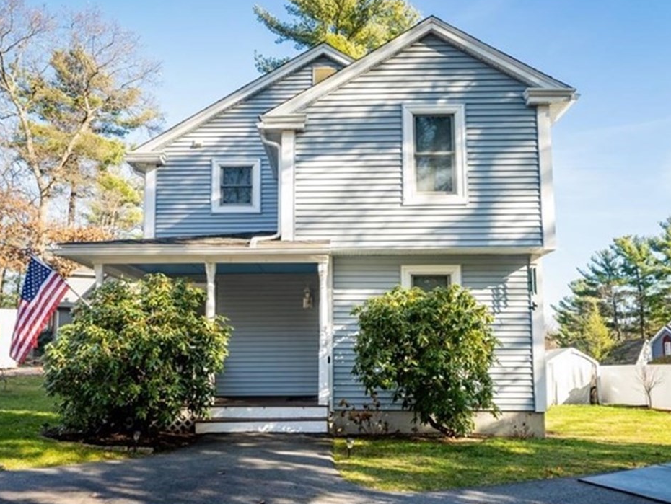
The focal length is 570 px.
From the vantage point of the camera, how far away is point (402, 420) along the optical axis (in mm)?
9464

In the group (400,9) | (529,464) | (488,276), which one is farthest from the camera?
(400,9)

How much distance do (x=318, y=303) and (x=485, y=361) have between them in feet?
13.0

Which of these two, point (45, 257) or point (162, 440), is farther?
point (45, 257)

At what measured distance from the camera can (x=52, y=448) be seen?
740 cm

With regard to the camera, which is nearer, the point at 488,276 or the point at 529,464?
the point at 529,464

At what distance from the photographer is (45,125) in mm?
28042

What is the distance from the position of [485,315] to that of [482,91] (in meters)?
4.01

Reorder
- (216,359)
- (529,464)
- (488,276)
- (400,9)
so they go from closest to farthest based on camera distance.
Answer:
(529,464), (216,359), (488,276), (400,9)

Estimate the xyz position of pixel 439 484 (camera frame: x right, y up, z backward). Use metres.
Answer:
(1.10, -2.45, -6.00)

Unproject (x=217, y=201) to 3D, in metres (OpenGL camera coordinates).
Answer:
(-2.63, 1.13, -12.74)

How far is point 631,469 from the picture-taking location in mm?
6726

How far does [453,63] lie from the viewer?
1027cm

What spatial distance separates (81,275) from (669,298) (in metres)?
39.6

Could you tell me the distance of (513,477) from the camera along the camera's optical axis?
6.34m

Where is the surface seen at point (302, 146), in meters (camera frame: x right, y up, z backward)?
(-0.58, 1.87, -10.13)

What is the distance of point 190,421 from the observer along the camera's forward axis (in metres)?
9.06

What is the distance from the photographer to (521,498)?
18.0ft

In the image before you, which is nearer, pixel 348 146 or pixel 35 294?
pixel 35 294

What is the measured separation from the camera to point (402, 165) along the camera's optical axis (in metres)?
10.0

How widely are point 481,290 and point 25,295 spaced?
24.1ft

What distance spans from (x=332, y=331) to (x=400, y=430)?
1.98 metres

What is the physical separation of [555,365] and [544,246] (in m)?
10.2
